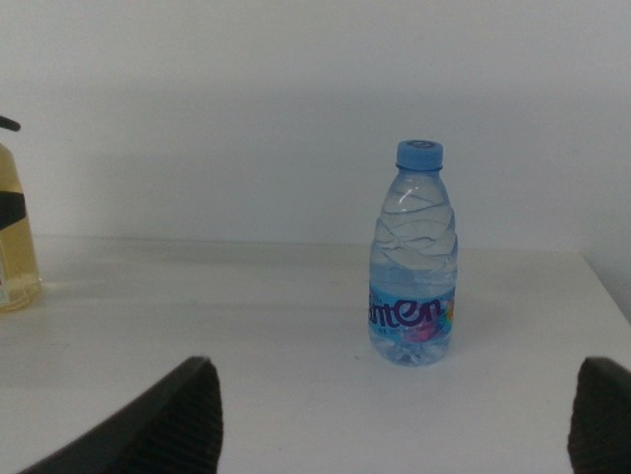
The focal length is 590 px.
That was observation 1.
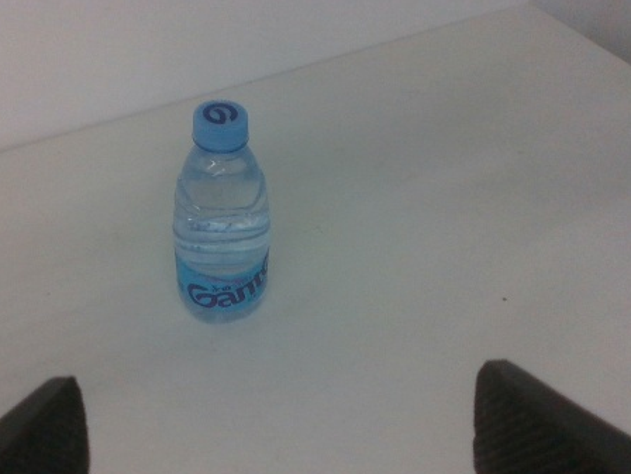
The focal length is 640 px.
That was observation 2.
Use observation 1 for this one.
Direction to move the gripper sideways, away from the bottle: left.
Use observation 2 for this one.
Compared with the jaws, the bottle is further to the left in the image.
